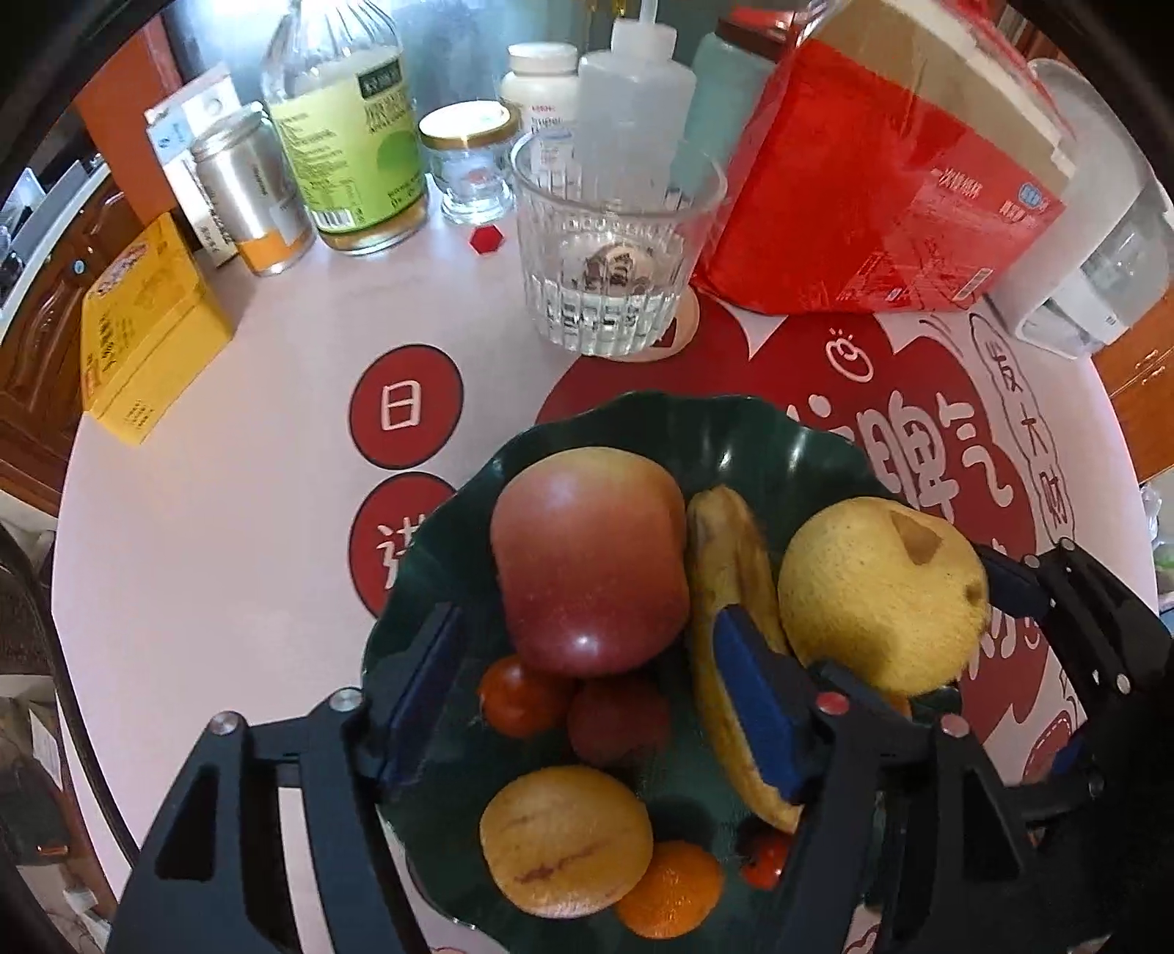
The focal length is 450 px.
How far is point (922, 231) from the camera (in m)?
0.15
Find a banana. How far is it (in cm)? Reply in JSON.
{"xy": [727, 564], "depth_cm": 13.5}
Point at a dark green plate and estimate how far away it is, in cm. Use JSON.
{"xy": [789, 468], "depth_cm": 16.6}
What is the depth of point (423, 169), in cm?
19.3
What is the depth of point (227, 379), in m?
0.19
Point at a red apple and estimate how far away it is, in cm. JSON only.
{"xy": [588, 528], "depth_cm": 10.8}
